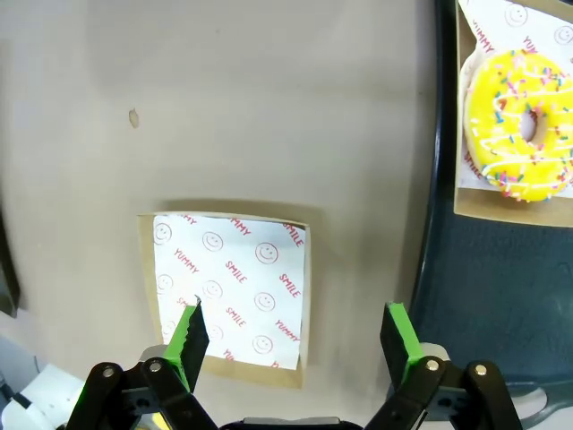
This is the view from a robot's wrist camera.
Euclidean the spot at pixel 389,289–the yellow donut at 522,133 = 146 mm
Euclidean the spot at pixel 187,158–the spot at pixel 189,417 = 197 mm
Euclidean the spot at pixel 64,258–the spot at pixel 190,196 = 194 mm
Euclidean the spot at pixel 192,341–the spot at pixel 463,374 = 98 mm
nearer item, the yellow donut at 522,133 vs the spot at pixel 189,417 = the spot at pixel 189,417
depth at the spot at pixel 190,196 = 241 mm
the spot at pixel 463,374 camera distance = 85 mm
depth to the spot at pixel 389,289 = 233 mm
